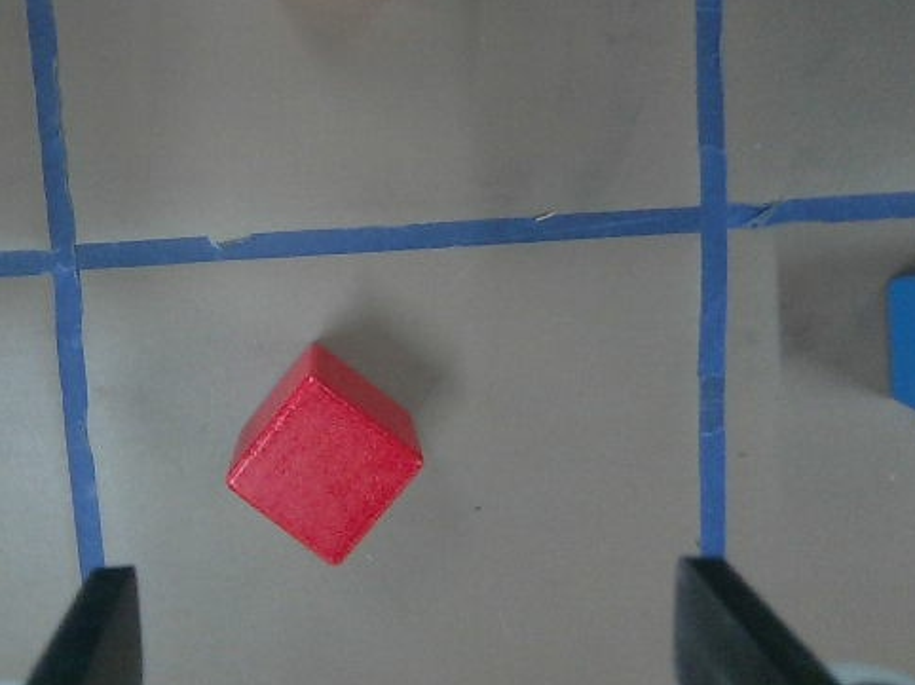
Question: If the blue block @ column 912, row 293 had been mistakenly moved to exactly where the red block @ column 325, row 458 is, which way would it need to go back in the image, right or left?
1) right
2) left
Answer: 1

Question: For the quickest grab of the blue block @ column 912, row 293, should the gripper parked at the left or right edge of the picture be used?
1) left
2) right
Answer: 2

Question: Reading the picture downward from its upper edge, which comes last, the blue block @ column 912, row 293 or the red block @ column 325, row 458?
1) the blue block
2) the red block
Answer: 2

